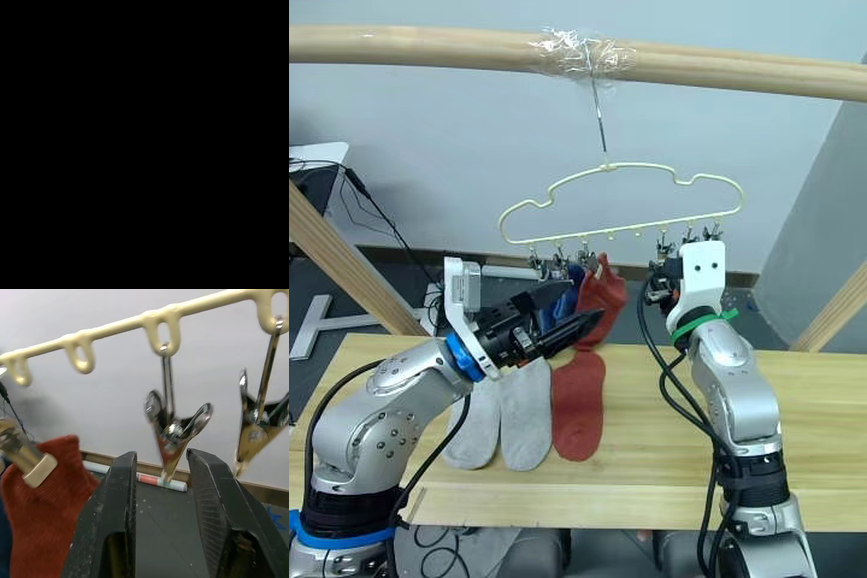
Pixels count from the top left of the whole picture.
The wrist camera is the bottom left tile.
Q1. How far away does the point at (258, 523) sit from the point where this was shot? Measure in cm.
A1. about 6.2 cm

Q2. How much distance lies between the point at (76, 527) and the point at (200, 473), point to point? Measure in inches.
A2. about 1.8 in

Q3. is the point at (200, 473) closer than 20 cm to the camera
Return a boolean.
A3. true

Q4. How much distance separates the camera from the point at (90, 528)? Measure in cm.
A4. about 6.3 cm

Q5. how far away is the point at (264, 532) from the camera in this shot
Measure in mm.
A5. about 61 mm

